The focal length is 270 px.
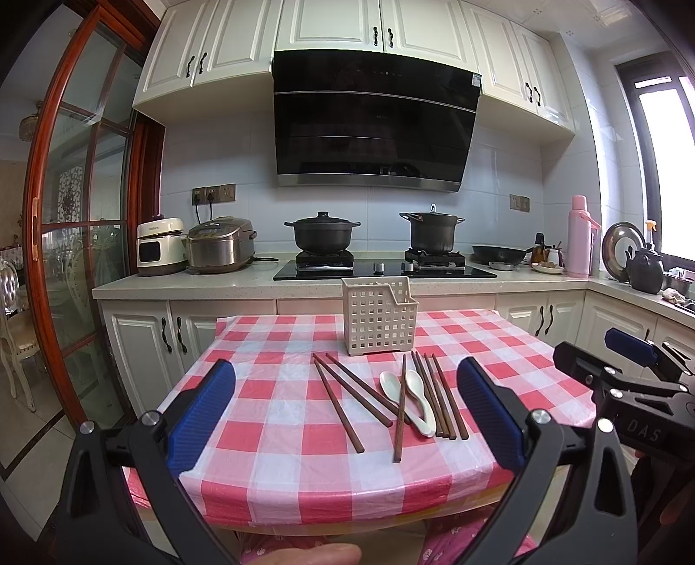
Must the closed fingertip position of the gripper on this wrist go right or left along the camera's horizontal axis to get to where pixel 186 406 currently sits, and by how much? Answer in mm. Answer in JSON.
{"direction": "left", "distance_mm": 57}

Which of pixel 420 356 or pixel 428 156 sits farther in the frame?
pixel 428 156

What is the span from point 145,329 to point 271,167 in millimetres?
956

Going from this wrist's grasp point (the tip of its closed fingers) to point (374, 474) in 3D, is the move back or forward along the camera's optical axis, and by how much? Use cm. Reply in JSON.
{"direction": "forward", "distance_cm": 11.5}

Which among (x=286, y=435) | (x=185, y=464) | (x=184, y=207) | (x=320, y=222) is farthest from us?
(x=184, y=207)

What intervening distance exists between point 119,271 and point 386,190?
1558 mm

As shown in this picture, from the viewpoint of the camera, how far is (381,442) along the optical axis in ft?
0.976

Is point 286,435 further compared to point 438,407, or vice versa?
point 438,407

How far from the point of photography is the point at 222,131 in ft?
3.796

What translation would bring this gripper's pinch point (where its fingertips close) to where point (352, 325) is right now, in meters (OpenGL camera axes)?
(0.012, -0.042, -0.392)

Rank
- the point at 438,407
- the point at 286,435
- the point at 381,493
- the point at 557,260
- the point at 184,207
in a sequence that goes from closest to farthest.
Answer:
the point at 381,493
the point at 286,435
the point at 438,407
the point at 557,260
the point at 184,207

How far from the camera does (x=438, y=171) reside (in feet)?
3.854

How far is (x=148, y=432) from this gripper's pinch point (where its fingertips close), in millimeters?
96

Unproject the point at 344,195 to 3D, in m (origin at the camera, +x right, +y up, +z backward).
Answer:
(-0.010, 0.456, -1.299)

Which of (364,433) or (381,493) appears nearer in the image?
(381,493)

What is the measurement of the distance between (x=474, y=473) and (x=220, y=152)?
5.125 feet

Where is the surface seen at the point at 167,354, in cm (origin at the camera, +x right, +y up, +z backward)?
(-65.2, -24.8, -79.4)

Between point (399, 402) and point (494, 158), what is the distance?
61.23 inches

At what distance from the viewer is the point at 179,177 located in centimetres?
119.0

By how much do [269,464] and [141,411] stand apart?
1.080 meters

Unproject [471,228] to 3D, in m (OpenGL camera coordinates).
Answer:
(0.707, 0.325, -1.388)

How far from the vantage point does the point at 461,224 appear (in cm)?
138.0

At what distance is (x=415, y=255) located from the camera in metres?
1.056

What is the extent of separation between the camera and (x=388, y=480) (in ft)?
0.774

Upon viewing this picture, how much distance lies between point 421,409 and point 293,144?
111.3 centimetres

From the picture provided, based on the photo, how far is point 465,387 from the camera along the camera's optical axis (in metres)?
0.105

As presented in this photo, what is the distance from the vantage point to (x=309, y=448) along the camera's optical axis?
0.941 feet
